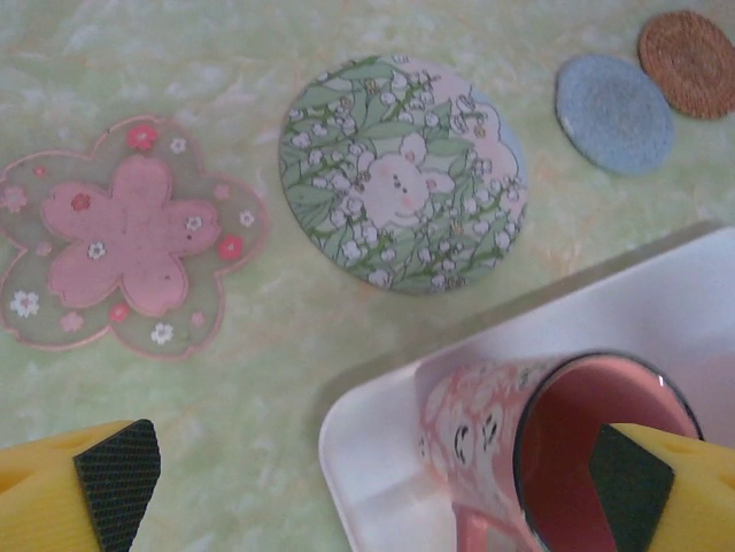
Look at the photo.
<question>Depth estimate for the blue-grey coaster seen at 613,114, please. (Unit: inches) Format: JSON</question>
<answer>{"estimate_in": 14.3}</answer>
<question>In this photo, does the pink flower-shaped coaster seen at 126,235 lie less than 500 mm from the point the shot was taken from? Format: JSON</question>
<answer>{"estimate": true}</answer>
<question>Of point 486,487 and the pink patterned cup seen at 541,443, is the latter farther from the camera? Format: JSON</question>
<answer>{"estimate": true}</answer>
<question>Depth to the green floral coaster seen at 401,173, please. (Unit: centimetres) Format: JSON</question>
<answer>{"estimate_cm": 31.6}</answer>
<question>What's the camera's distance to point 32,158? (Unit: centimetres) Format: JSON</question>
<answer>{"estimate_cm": 26.8}</answer>
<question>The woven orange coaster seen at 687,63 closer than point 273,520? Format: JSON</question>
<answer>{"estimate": false}</answer>
